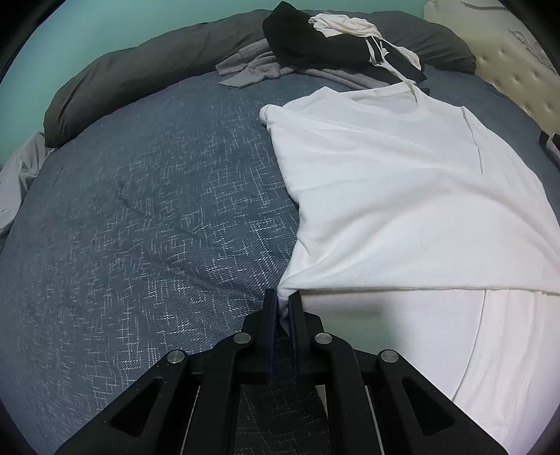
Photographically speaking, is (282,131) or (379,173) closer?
(379,173)

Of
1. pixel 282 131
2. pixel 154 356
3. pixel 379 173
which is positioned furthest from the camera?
pixel 282 131

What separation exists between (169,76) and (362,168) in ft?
1.92

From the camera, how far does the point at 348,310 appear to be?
114mm

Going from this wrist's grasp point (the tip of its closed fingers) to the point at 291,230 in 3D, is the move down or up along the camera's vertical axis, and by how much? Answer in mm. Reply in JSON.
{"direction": "up", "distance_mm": 41}

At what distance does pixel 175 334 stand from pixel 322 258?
0.10m

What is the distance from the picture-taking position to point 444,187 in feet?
0.49

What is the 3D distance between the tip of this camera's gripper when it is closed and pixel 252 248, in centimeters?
3.8

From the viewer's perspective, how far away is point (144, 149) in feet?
0.83

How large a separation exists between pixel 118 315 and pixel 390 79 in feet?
1.88

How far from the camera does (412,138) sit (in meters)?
0.20

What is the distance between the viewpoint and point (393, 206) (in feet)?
0.47

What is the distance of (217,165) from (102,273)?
0.15 metres

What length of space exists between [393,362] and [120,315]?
0.18m

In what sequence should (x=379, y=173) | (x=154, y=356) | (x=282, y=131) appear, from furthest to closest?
1. (x=282, y=131)
2. (x=379, y=173)
3. (x=154, y=356)

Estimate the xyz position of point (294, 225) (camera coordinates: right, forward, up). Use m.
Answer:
(0.010, 0.156, 0.011)

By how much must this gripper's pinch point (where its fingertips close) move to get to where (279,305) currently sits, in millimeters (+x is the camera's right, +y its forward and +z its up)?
(0, -17, 0)

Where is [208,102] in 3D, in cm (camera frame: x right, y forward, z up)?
(-12.6, 31.0, 24.1)

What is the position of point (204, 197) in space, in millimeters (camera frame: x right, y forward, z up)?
(-67, 181, 37)

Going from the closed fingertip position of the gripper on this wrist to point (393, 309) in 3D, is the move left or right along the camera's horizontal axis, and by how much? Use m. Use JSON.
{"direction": "right", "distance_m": 0.068}

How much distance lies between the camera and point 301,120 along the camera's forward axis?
20.2 centimetres

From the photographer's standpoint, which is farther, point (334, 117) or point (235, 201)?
point (334, 117)

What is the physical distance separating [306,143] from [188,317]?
0.565 ft

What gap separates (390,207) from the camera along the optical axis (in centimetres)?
14.2

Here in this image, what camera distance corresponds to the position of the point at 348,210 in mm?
139

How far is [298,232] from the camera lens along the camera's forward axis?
13.6cm
